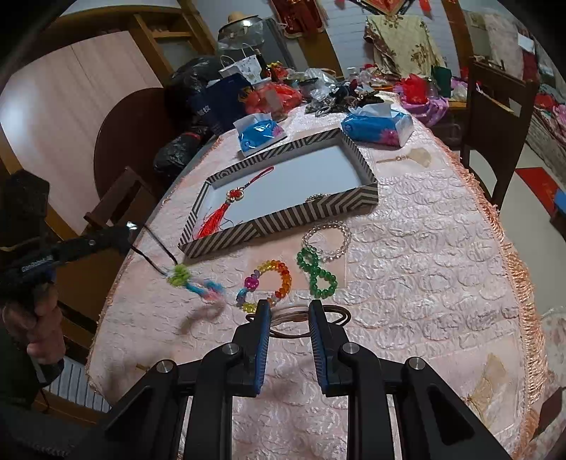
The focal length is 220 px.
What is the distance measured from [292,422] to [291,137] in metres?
0.618

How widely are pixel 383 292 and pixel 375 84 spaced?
2017mm

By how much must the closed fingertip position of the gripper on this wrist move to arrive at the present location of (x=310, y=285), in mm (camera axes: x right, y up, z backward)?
(28, -2, -117)

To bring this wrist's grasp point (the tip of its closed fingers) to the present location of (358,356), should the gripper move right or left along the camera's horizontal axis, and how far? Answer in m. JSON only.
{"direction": "right", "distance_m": 0.027}

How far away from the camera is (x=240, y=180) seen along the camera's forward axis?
47.6cm

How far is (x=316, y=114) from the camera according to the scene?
1.989 feet

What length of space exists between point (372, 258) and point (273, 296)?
4.90 inches

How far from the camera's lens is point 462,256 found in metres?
0.186

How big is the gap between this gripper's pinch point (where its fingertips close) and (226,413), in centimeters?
8.1

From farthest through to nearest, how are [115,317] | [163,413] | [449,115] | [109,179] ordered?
[449,115]
[109,179]
[115,317]
[163,413]

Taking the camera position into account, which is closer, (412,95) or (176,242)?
(176,242)

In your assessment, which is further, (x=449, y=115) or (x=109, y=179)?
(x=449, y=115)

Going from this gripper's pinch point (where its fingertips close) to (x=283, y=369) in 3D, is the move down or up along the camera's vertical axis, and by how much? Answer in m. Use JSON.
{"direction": "down", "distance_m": 0.082}

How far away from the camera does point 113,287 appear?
0.450 meters

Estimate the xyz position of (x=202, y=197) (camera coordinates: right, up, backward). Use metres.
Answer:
(-0.184, 0.120, -0.451)

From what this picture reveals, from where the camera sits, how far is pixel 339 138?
0.413 meters

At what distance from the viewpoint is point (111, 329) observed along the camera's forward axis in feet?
1.132

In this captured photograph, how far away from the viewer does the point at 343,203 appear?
0.281 meters

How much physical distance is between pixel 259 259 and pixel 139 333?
261 mm

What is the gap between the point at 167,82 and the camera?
1110mm

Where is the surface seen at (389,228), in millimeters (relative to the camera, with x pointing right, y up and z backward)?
(130, 29, -250)

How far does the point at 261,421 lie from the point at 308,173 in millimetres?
392

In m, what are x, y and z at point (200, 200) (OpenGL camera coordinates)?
(-0.184, 0.112, -0.442)

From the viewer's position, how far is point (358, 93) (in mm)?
528

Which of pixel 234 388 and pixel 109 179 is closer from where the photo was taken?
pixel 234 388

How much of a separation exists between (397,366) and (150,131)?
1578 mm

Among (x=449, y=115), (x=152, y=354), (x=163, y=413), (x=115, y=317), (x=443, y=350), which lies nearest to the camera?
(x=163, y=413)
